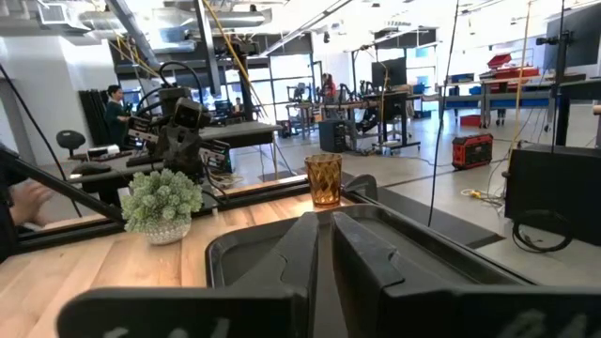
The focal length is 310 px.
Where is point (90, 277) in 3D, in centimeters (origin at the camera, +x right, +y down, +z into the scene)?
(-35.0, 17.9, 50.9)

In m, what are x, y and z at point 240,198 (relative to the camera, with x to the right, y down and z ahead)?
(-0.150, 0.071, 0.800)

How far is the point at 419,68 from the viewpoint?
17.183 ft

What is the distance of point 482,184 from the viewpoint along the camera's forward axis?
3.094m

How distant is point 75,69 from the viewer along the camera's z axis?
4.695 m

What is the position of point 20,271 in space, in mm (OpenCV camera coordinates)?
(-505, 182, 549)

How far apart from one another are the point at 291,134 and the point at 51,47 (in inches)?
156.95

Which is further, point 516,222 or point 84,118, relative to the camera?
point 84,118

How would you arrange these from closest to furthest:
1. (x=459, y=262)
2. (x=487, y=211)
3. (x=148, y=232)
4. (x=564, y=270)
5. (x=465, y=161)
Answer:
(x=459, y=262) < (x=148, y=232) < (x=564, y=270) < (x=487, y=211) < (x=465, y=161)

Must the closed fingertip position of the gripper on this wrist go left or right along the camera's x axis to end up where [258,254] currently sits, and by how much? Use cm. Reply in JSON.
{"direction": "left", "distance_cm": 7.8}

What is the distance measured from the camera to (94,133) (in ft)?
15.534

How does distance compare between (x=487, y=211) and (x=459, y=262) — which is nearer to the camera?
(x=459, y=262)

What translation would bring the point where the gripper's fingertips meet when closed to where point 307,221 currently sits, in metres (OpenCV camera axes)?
(-0.008, -0.003, -0.012)

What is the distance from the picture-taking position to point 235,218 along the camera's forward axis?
2.301ft

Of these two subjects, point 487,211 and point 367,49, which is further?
point 367,49

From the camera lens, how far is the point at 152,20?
464.4 cm

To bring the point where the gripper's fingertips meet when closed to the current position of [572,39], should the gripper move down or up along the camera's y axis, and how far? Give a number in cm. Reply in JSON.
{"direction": "up", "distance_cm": 99.9}

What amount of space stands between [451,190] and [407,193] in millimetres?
442

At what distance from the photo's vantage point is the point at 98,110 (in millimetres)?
4694

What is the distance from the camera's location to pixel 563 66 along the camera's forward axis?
86.65 inches

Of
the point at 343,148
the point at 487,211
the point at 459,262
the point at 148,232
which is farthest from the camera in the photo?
the point at 343,148

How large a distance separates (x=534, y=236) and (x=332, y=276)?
2.184 metres

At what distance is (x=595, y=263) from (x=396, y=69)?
11.123ft

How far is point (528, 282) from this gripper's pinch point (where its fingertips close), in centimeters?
38.7

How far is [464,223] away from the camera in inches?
91.53

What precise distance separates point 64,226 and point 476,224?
248.2cm

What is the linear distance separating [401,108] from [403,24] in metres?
1.796
